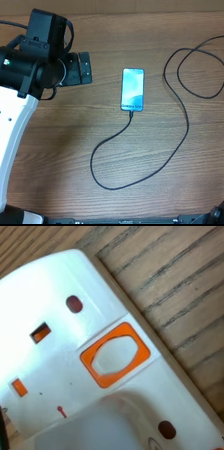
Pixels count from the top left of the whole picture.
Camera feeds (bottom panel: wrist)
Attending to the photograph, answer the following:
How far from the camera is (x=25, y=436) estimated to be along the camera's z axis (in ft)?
0.417

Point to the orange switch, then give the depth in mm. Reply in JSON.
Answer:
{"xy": [108, 355], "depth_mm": 115}

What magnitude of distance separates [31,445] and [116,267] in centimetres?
7.8

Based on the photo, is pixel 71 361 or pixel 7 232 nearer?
pixel 71 361

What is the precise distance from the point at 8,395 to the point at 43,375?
1.9 centimetres

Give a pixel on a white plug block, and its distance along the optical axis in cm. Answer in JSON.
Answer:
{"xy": [106, 427], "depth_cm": 8.9}

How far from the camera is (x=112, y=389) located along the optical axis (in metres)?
0.114

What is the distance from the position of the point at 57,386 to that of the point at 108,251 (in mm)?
59

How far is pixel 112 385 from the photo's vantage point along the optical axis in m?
0.114

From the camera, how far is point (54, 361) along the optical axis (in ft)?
0.389

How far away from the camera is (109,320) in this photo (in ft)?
0.379

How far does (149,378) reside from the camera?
114 mm

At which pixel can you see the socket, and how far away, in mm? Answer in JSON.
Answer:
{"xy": [48, 304], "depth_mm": 117}

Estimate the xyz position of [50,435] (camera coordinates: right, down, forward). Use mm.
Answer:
(-19, 29, 94)

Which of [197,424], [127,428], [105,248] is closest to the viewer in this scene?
[127,428]

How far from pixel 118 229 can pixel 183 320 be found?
0.045 m

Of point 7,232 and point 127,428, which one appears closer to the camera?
point 127,428

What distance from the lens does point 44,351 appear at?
4.70 inches

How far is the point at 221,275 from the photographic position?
126mm

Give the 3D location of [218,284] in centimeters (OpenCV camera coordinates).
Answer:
(3.9, -2.0, 12.6)
